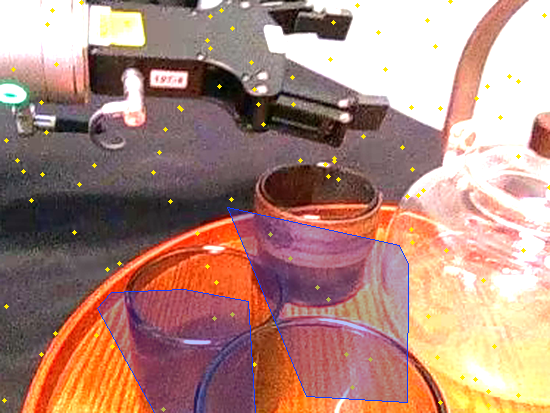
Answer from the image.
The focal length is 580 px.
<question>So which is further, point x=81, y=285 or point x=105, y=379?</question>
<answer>point x=81, y=285</answer>
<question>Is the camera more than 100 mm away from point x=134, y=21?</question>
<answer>yes</answer>
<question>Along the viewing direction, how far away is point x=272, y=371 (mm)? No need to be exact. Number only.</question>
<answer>186</answer>
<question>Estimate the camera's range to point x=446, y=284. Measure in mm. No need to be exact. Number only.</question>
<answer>266</answer>
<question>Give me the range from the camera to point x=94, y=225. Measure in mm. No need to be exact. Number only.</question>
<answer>399</answer>
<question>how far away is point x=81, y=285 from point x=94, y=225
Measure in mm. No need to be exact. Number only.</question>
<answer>69</answer>
